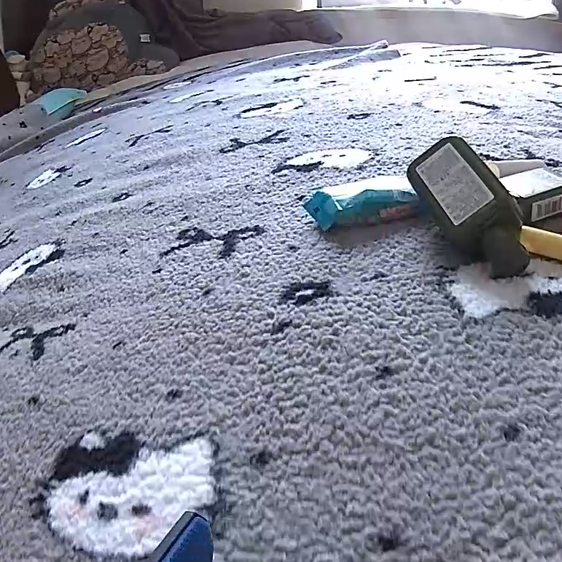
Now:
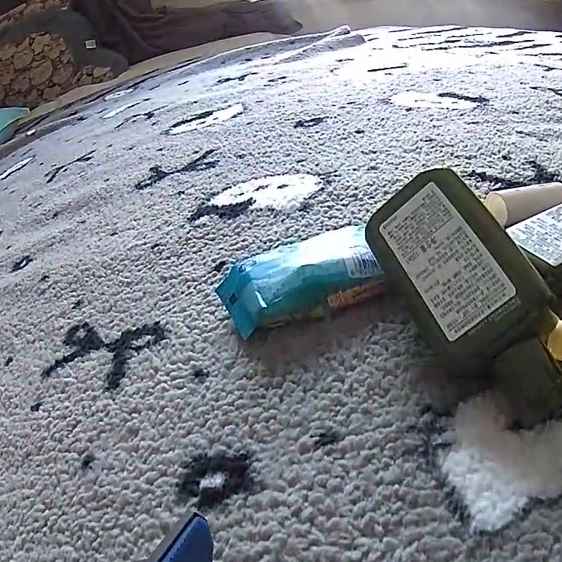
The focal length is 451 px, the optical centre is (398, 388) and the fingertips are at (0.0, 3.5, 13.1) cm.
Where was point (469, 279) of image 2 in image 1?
[468, 192]
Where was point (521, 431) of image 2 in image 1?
[498, 279]
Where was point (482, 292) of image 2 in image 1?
[474, 199]
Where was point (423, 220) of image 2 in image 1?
[442, 163]
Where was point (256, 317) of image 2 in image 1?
[334, 217]
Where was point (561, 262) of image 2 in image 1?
[529, 196]
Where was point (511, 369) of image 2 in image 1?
[493, 246]
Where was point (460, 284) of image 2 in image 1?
[462, 195]
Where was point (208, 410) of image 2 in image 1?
[300, 263]
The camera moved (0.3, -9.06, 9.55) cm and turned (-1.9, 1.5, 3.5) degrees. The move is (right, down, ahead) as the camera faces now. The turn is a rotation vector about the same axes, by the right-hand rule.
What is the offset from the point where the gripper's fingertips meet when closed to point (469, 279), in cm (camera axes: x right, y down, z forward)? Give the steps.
In image 1: (468, 192)
Lens distortion: too large to triangulate
Estimated depth ≈ 15.4 cm
Right of the camera = (x - centre x) · depth / focal length = (469 - 398) · 15.4 / 451 = 2.4 cm
Down from the camera = (y - centre y) · depth / focal length = (279 - 388) · 15.4 / 451 = -3.7 cm
From the fingertips = (right, down, depth) - fingertips = (2.4, -3.7, 15.4) - (0.0, 3.5, 13.1) = (2.4, -7.2, 2.3) cm
Between the fingers? no
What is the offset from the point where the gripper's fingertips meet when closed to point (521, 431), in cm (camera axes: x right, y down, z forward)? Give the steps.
In image 1: (498, 279)
Lens distortion: small
With the camera's turn undone = (498, 279) rotated by (1.9, -1.5, -3.5) degrees = (479, 258)
Disparity in y = 258 - 431 = -173 px
Pixels from centre = 258 - 388 = -130 px
Depth = (focal length · move down - pixels from centre · move ahead) / disparity = (451 · (-9.06) - (-130) · 9.55) / (-173) = (-4086.06 - (-1241.5)) / (-173) = -2844.56 / (-173) = 16.4 cm
Right of the camera ≈ 4.7 cm
Down from the camera ≈ 1.6 cm
From the fingertips = (right, down, depth) - fingertips = (4.7, 1.6, 16.4) - (0.0, 3.5, 13.1) = (4.7, -1.9, 3.3) cm
Between the fingers? no
